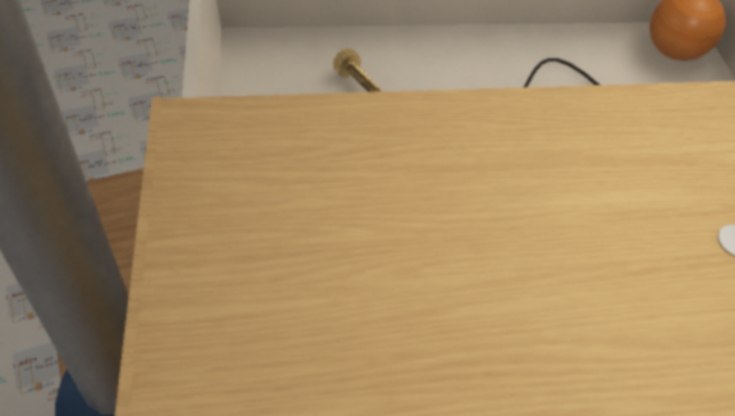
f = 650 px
- closer to camera (the surface at (458, 107) vs the bolt at (353, 69)): surface at (458, 107)
- closer to camera (the surface at (105, 104) vs the surface at (205, 320)): surface at (205, 320)
- closer to camera (the surface at (418, 83) vs the surface at (459, 375)): surface at (459, 375)
- closer to camera (the surface at (258, 86) vs the surface at (513, 136)): surface at (513, 136)
- distance the surface at (418, 83) to the surface at (458, 107) (centimetres): 18.7
